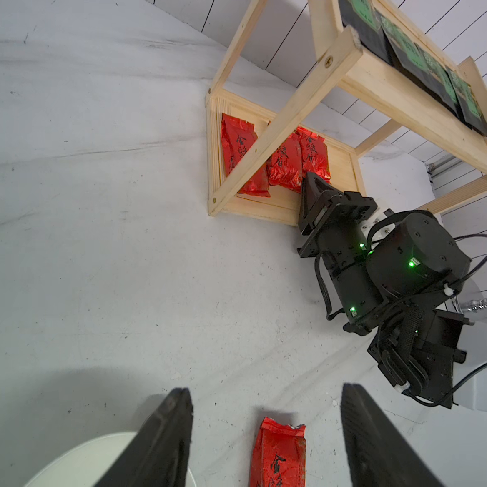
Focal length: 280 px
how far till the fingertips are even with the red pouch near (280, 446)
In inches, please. 3.8 in.
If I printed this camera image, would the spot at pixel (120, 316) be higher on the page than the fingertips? Yes.
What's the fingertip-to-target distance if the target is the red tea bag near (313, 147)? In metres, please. 0.398 m.
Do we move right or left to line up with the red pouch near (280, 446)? Right.
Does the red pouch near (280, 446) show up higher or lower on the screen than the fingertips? Lower.
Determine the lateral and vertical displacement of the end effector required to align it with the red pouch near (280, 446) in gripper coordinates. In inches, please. Right by 0.8 in, down by 8.1 in.
